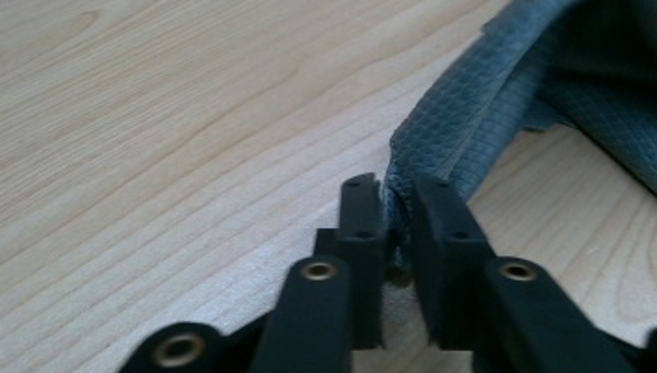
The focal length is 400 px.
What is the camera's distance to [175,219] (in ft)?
0.413

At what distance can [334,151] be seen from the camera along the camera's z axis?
0.437 feet

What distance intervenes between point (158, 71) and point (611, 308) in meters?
0.172

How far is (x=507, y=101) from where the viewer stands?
106 millimetres

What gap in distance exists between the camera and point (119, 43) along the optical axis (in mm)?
176

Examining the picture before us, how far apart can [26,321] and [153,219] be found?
1.59 inches

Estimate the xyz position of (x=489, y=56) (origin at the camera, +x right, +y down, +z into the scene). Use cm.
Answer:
(3.9, -3.1, 9.4)

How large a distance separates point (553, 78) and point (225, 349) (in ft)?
0.381

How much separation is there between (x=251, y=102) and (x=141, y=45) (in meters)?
0.063

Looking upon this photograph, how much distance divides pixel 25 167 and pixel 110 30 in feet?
0.241

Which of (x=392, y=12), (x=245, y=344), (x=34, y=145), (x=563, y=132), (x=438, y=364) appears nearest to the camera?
(x=245, y=344)

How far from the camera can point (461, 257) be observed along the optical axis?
0.069 m

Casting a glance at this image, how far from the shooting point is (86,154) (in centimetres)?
14.4

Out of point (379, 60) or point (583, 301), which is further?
point (379, 60)

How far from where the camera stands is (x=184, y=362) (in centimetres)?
5.7

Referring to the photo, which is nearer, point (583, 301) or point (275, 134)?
point (583, 301)

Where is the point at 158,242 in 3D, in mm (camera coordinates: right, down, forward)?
(-50, 16, 122)

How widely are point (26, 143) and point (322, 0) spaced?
0.127m

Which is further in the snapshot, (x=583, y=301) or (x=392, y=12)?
(x=392, y=12)

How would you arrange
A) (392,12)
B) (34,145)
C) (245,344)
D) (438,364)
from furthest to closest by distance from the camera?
(392,12) > (34,145) > (438,364) > (245,344)

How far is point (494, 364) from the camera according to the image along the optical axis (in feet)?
0.205

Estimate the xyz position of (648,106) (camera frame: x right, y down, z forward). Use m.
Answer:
(0.086, -0.022, 0.102)

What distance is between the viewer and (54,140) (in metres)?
0.149
